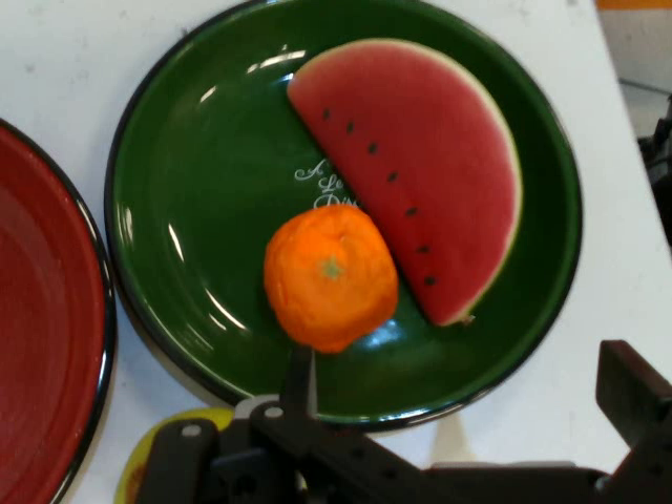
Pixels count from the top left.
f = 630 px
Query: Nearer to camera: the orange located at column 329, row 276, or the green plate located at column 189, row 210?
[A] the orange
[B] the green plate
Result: [A] the orange
